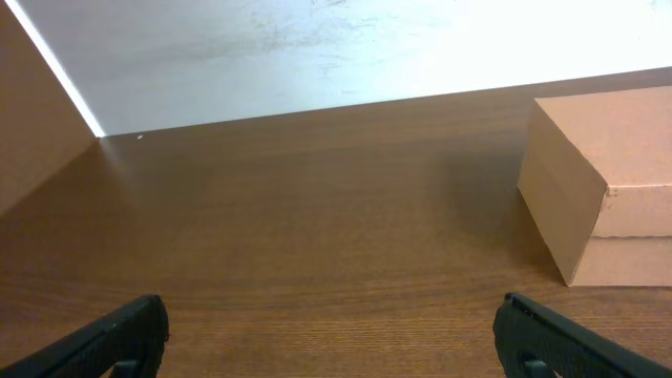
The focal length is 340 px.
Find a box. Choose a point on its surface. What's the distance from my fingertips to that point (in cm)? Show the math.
Where the fingertips would meet: at (333, 310), depth ≈ 9.5 cm
Box: at (595, 169), depth ≈ 21.6 cm
Forward = object depth − fingertip depth = 21.6 − 9.5 = 12.1 cm
Right of the fingertips ≈ 16.7 cm
Down from the fingertips ≈ -4.7 cm
Total distance = √(forward² + right² + down²) = √(12.1² + 16.7² + (-4.7)²) = 21.2 cm
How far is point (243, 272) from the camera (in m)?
0.333
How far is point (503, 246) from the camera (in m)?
0.306
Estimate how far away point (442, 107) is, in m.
0.547
